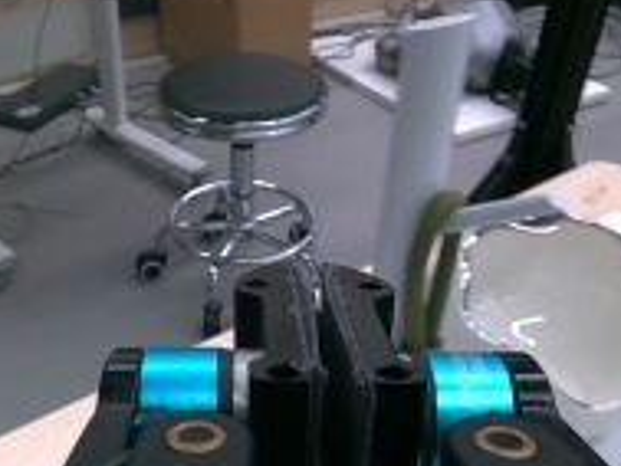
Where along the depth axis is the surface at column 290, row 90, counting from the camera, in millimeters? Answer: 1322
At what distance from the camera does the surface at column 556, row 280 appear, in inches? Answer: 17.2
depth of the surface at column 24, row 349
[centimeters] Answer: 135.4
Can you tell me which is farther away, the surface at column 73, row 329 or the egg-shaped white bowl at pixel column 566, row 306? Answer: surface at column 73, row 329
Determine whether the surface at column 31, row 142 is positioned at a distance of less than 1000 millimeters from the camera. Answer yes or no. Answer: No.
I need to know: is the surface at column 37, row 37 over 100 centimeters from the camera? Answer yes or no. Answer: Yes.
